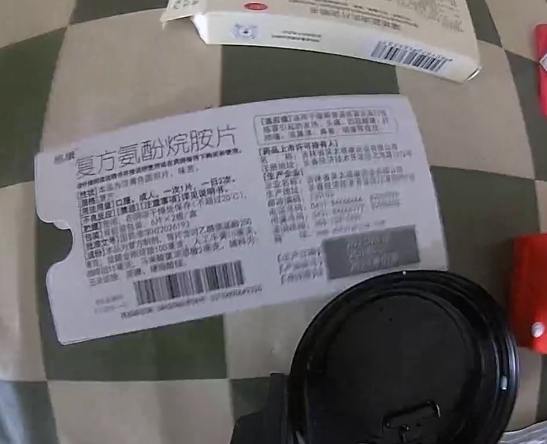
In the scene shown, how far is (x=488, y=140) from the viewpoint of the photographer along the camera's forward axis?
0.529ft

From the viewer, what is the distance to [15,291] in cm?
12.7

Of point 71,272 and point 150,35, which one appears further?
point 150,35

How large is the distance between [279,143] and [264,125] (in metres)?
0.01

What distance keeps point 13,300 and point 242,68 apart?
142 millimetres

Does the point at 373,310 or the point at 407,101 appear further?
the point at 407,101

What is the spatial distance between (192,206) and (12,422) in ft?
0.43

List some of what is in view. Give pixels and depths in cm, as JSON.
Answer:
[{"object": "black lid", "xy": [400, 348], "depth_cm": 13.5}, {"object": "flattened medicine box", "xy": [229, 217], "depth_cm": 14.1}]

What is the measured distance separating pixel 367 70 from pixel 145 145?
10.6 centimetres

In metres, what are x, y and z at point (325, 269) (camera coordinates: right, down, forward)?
(0.020, 0.018, 0.141)

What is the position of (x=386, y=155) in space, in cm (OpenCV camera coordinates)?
(4.8, -3.0, 15.2)

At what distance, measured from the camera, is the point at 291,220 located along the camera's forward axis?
143 mm

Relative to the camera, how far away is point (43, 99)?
14.4 centimetres

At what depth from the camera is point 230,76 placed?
151 mm

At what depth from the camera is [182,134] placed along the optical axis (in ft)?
0.47

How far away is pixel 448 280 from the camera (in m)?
0.13

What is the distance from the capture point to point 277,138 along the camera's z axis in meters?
0.15
